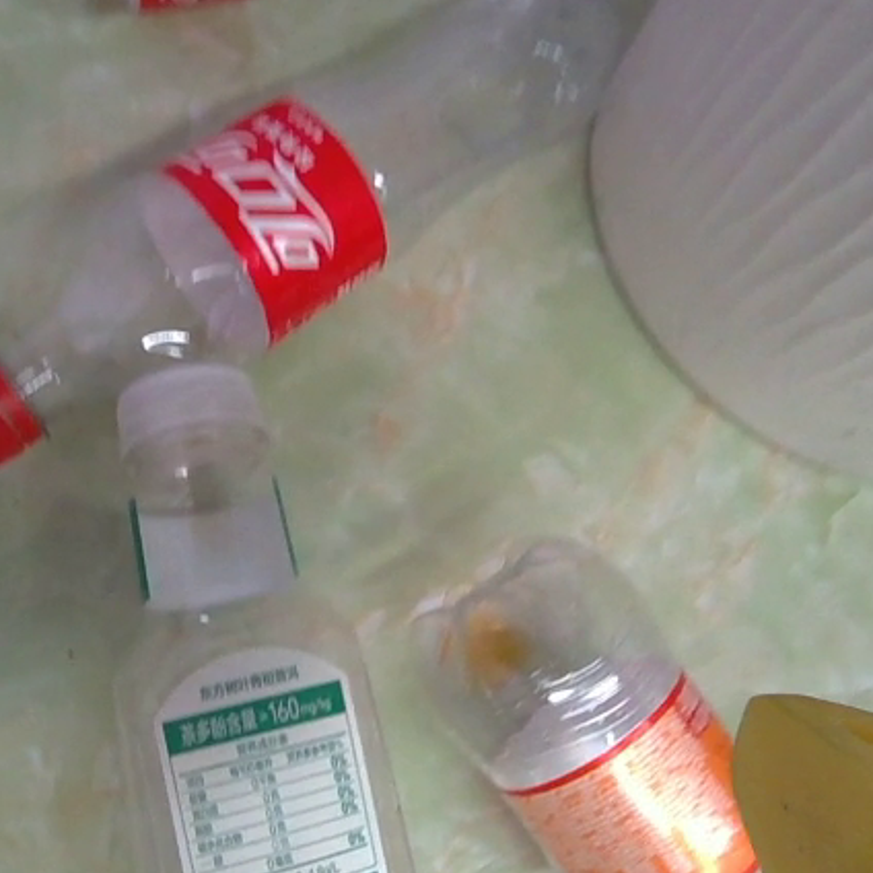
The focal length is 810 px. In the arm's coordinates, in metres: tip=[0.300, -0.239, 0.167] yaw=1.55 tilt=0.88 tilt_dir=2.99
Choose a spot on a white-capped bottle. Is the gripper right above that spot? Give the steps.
White-capped bottle: at (256, 764)
Going straight down, the gripper lands at: (266, 706)
Offset right in the picture ~ -0.002 m
Offset up in the picture ~ -0.012 m
Picture right, in the arm's axes = (cos(yaw), sin(yaw)) = (cos(1.55), sin(1.55)) = (0.021, 1.000)
Picture up, in the arm's axes = (-sin(yaw), cos(yaw)) = (-1.000, 0.021)
Move = offset right * picture right + offset up * picture up = -0.002 * (0.021, 1.000) + (-0.012) * (-1.000, 0.021) = (0.012, -0.002) m
Target = tip + move = (0.300, -0.239) + (0.012, -0.002) = (0.312, -0.241) m
Distance to move = sqrt(0.012**2 + (-0.002)**2) = 0.012 m
Lined up (within 0.02 m)? 0.012 < 0.02, so yes
